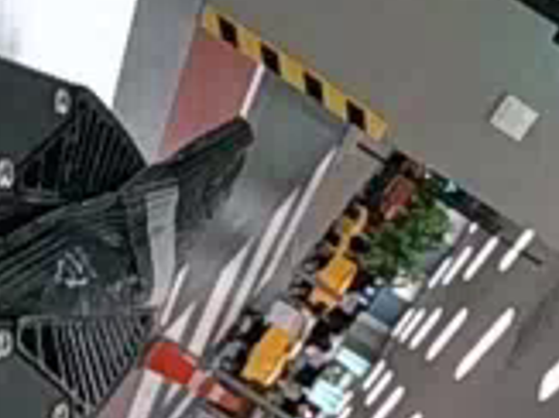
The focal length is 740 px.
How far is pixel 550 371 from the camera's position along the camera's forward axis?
5.52 meters

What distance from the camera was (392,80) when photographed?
2.60 meters

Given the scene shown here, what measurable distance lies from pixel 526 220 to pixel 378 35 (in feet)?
2.77

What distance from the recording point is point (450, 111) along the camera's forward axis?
255.6 cm

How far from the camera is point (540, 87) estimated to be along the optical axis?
7.766ft

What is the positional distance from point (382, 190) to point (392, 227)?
62.8cm

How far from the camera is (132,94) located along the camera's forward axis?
276.6 centimetres

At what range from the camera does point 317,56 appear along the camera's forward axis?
2.69 m

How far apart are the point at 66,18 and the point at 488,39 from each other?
2.01m

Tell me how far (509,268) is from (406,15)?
708.6 centimetres

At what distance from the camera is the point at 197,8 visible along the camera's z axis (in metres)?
2.78

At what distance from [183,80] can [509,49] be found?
54.28 inches

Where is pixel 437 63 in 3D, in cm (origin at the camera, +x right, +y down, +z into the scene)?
(53.8, -49.2, 249.6)

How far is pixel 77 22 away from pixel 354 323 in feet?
36.43

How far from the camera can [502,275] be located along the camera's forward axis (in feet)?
30.04

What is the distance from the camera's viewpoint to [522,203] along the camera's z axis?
259.3cm

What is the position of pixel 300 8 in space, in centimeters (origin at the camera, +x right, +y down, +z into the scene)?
(8.2, -69.2, 263.2)

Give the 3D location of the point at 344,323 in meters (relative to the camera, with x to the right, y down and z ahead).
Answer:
(1.029, 1.780, 11.362)
